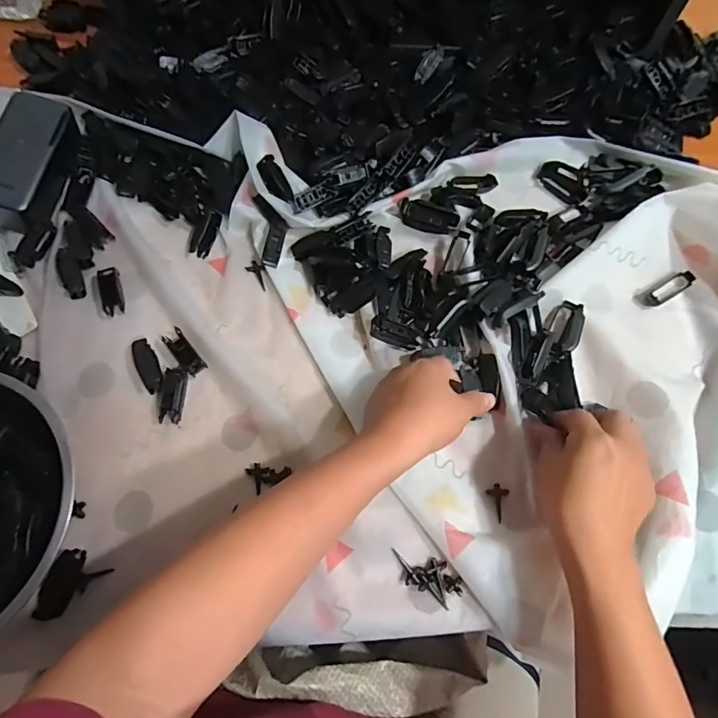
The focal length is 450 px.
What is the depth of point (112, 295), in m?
0.42
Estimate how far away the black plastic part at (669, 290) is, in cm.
44.7
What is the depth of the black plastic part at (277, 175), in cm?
43.8
